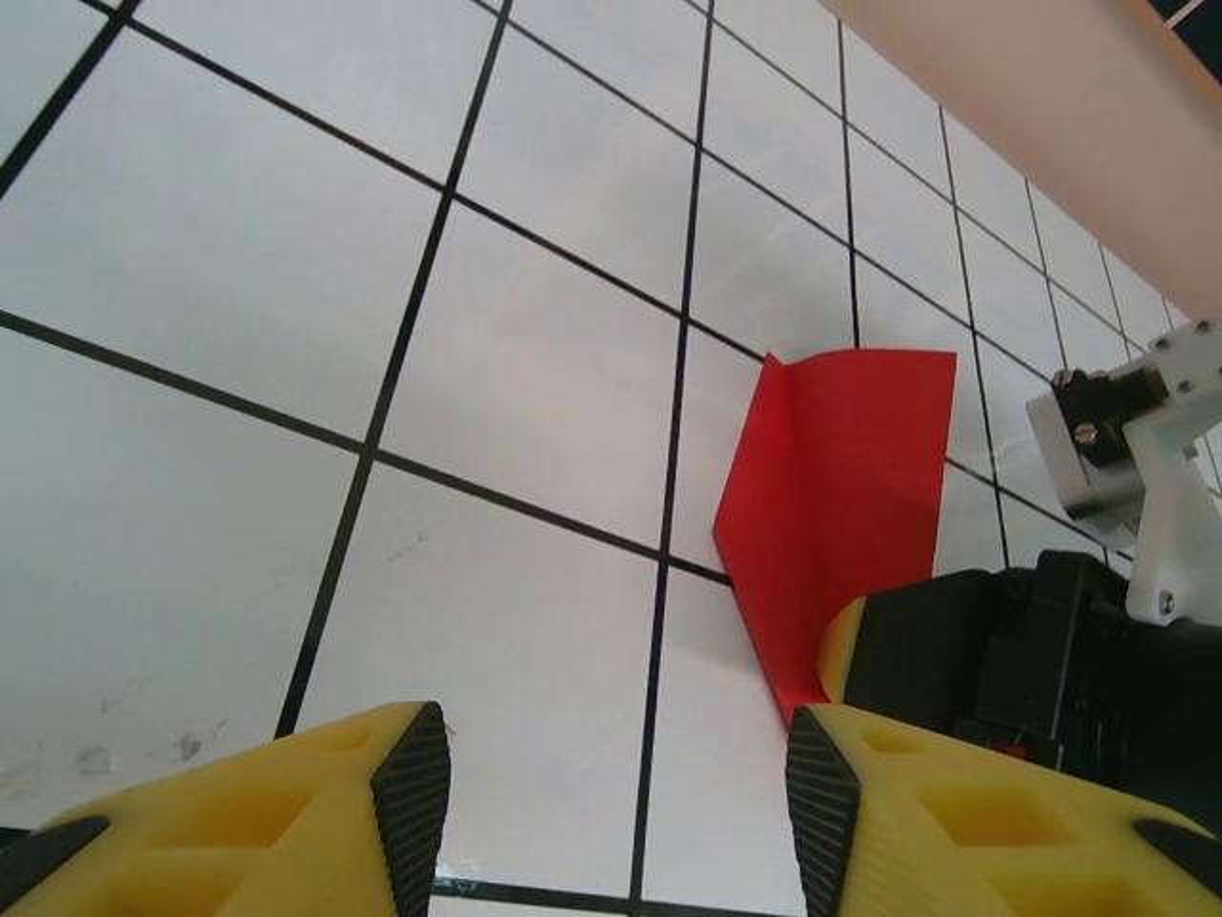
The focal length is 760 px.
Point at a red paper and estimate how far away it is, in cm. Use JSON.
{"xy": [825, 524], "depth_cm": 28.1}
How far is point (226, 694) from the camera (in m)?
0.166
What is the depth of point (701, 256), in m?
0.314
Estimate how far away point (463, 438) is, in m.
0.221
